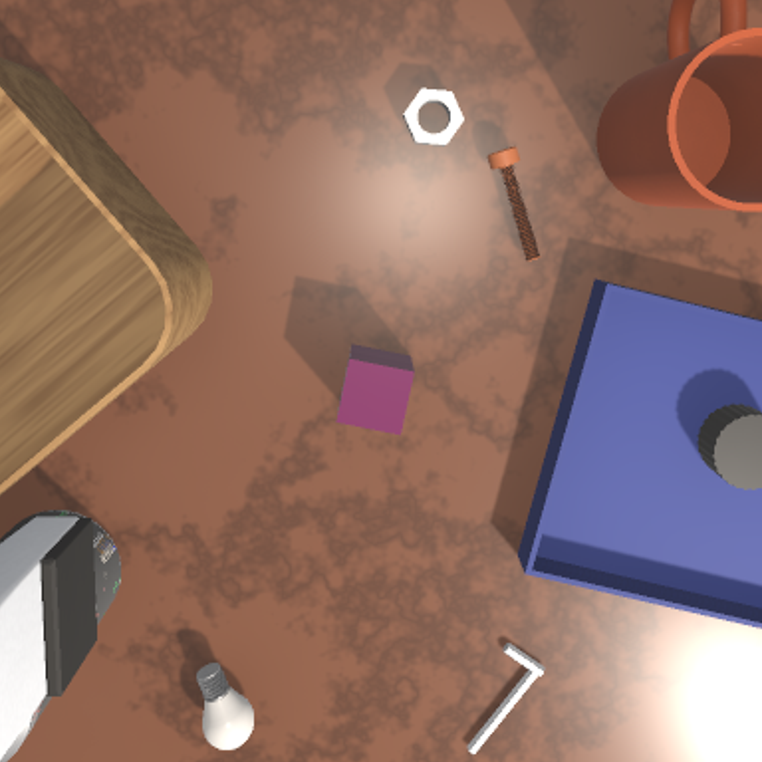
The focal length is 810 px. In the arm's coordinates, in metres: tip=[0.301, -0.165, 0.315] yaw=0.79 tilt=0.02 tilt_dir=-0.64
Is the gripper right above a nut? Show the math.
Nut: pixel (451, 112)
Where the gripper would land: (393, 310)
Gap right in the image ≈ 0.028 m
Gap up in the image ≈ 0.098 m
Image right, in the arm's axes = (cos(yaw), sin(yaw)) = (cos(0.79), sin(0.79)) = (0.704, 0.710)
Image up, in the arm's axes = (-sin(yaw), cos(yaw)) = (-0.710, 0.704)
Move = gap right × image right + gap up × image up = 0.028 × (0.704, 0.710) + 0.098 × (-0.710, 0.704) = (-0.050, 0.089) m
Target = tip + move = (0.301, -0.165) + (-0.050, 0.089) = (0.251, -0.076) m
Distance to move = √((-0.050)² + 0.089²) = 0.102 m
Lined up (within 0.02 m)? 0.102 ≥ 0.02, so no
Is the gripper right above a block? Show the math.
Block: pixel (376, 389)
Where the gripper would land: (393, 310)
Gap right in the image ≈ -0.009 m
Gap up in the image ≈ -0.033 m
Image right, in the arm's axes = (cos(yaw), sin(yaw)) = (cos(0.79), sin(0.79)) = (0.704, 0.710)
Image up, in the arm's axes = (-sin(yaw), cos(yaw)) = (-0.710, 0.704)
Move = gap right × image right + gap up × image up = -0.009 × (0.704, 0.710) + (-0.033) × (-0.710, 0.704) = (0.017, -0.030) m
Target = tip + move = (0.301, -0.165) + (0.017, -0.030) = (0.318, -0.195) m
Distance to move = √(0.017² + (-0.030)²) = 0.034 m
Lined up (within 0.02 m)? 0.034 ≥ 0.02, so no
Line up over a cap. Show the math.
Cap: pixel (745, 447)
Where the gripper would land: (393, 310)
Gap right in the image ≈ 0.175 m
Gap up in the image ≈ -0.067 m
Image right, in the arm's axes = (cos(yaw), sin(yaw)) = (cos(0.79), sin(0.79)) = (0.704, 0.710)
Image up, in the arm's axes = (-sin(yaw), cos(yaw)) = (-0.710, 0.704)
Move = gap right × image right + gap up × image up = 0.175 × (0.704, 0.710) + (-0.067) × (-0.710, 0.704) = (0.171, 0.077) m
Target = tip + move = (0.301, -0.165) + (0.171, 0.077) = (0.472, -0.088) m
Distance to move = √(0.171² + 0.077²) = 0.188 m
Lined up already (within 0.02 m)? 0.188 ≥ 0.02, so no
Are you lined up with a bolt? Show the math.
Bolt: pixel (514, 197)
Where the gripper would land: (393, 310)
Gap right in the image ≈ 0.060 m
Gap up in the image ≈ 0.058 m
Image right, in the arm's axes = (cos(yaw), sin(yaw)) = (cos(0.79), sin(0.79)) = (0.704, 0.710)
Image up, in the arm's axes = (-sin(yaw), cos(yaw)) = (-0.710, 0.704)
Move = gap right × image right + gap up × image up = 0.060 × (0.704, 0.710) + 0.058 × (-0.710, 0.704) = (0.001, 0.083) m
Target = tip + move = (0.301, -0.165) + (0.001, 0.083) = (0.302, -0.082) m
Distance to move = √(0.001² + 0.083²) = 0.083 m
Lined up (within 0.02 m)? 0.083 ≥ 0.02, so no
